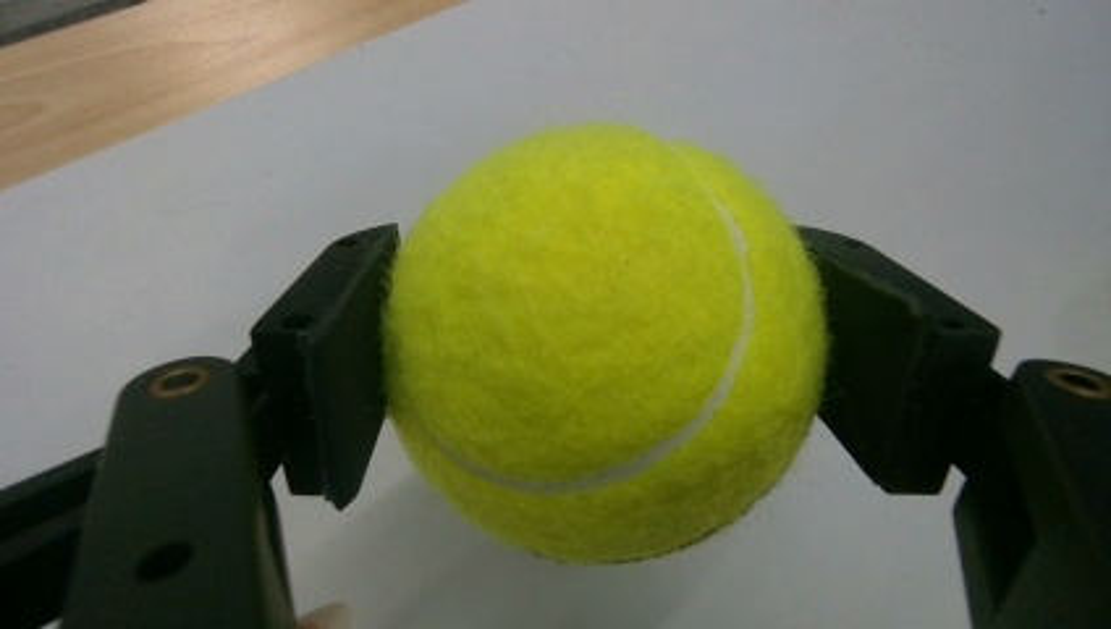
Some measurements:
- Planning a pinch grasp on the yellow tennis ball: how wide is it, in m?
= 0.067
